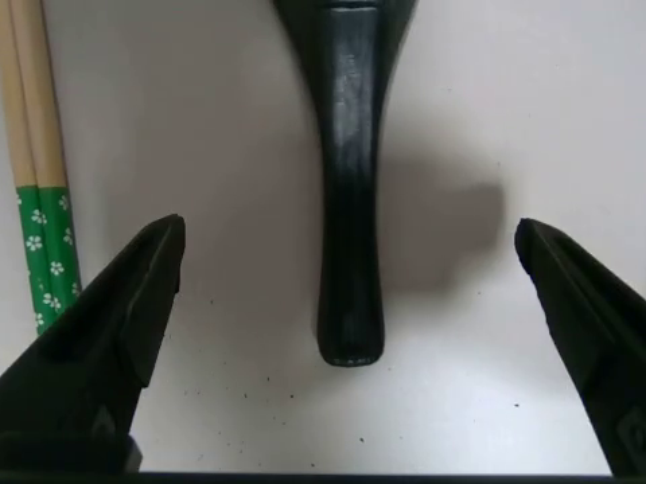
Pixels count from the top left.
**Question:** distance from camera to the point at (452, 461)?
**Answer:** The point at (452, 461) lies at roughly 165 mm from the camera.

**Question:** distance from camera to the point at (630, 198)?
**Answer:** The point at (630, 198) lies at roughly 152 mm from the camera.

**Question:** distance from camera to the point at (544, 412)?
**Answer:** The point at (544, 412) lies at roughly 162 mm from the camera.

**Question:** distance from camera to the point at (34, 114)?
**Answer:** The point at (34, 114) lies at roughly 144 mm from the camera.

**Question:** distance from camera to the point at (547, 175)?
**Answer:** The point at (547, 175) lies at roughly 150 mm from the camera.

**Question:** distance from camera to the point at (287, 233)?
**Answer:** The point at (287, 233) lies at roughly 154 mm from the camera.

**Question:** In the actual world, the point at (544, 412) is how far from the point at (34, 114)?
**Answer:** The point at (34, 114) lies at a distance from the point at (544, 412) of about 206 mm.

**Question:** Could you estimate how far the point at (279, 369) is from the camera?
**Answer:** From the viewpoint of this photo, the point at (279, 369) is 159 mm away.

